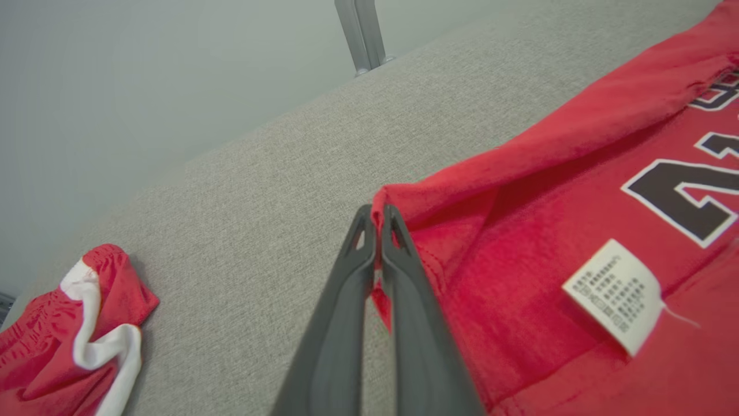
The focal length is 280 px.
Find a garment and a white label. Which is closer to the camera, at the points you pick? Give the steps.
Garment: at (619, 172), depth ~ 15.0 cm
White label: at (614, 288), depth ~ 9.5 cm
Comparison: 9.5 < 15.0
Closer: white label
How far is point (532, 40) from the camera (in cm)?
26.1
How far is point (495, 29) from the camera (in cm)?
29.8
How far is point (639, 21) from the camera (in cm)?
23.9
